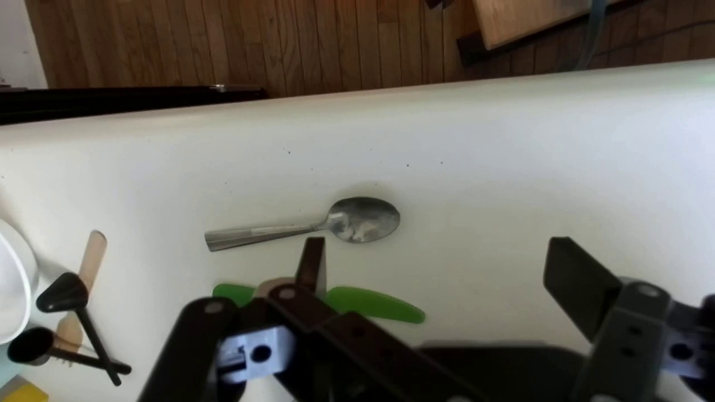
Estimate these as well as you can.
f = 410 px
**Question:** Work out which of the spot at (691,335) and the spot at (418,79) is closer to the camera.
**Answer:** the spot at (691,335)

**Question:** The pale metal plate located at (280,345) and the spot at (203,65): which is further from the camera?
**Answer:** the spot at (203,65)

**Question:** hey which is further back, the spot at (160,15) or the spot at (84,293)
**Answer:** the spot at (160,15)

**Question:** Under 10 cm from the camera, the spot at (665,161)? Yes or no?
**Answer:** no

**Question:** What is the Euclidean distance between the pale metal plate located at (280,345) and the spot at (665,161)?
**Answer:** 24.9 cm

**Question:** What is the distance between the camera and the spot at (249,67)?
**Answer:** 128.3 cm

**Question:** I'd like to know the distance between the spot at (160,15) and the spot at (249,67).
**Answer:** 34.5 cm

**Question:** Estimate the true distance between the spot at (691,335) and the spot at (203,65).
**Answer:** 143.5 cm

